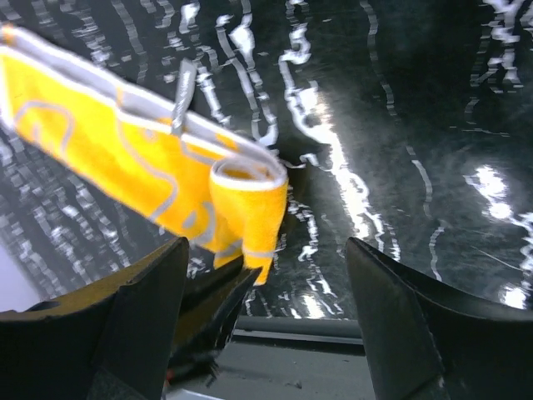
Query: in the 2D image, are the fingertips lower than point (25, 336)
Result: no
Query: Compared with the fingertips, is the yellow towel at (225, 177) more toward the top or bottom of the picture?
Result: top
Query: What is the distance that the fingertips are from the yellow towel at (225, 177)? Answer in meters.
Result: 0.106 m
